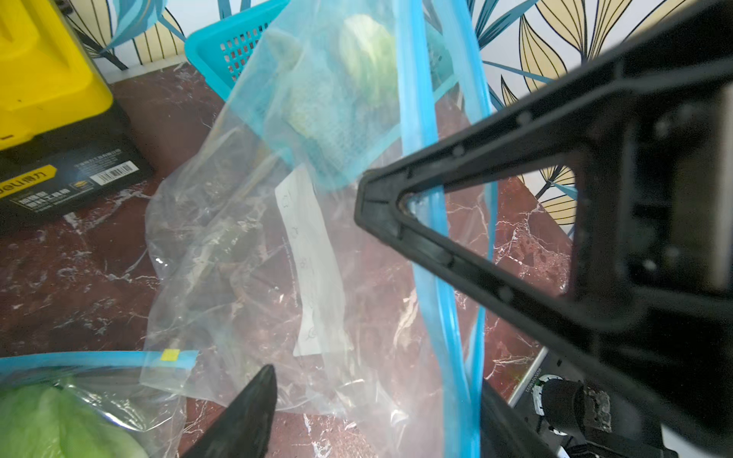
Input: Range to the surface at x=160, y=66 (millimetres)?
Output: ~422 millimetres
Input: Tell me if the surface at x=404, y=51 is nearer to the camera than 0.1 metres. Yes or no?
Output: yes
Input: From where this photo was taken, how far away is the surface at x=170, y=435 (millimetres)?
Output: ~261 millimetres
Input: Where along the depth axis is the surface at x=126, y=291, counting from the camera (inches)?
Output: ~12.0 inches
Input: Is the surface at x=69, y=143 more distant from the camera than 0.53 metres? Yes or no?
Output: no
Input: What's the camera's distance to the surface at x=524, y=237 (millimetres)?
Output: ~482 millimetres
